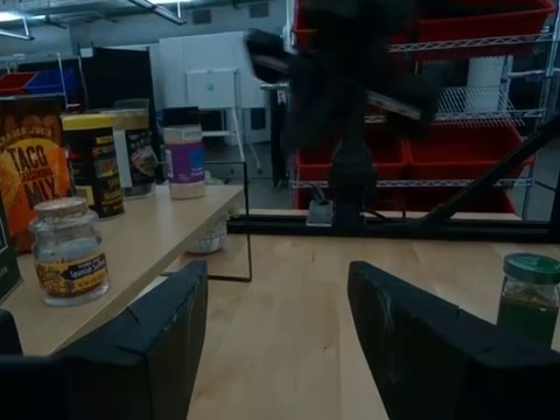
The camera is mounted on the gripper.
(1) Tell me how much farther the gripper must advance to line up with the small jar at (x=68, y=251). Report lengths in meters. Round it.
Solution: 0.10
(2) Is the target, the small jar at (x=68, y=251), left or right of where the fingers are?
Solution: left
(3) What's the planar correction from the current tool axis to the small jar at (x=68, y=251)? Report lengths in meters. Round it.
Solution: 0.11 left, 0.04 down
